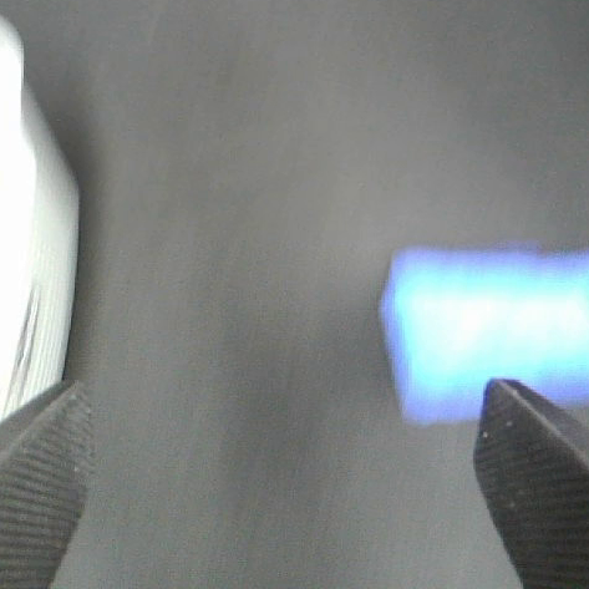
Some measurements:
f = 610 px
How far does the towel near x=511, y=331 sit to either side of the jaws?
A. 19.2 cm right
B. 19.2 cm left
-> A. 19.2 cm right
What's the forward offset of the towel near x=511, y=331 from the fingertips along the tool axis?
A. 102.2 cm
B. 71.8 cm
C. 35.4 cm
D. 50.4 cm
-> C. 35.4 cm
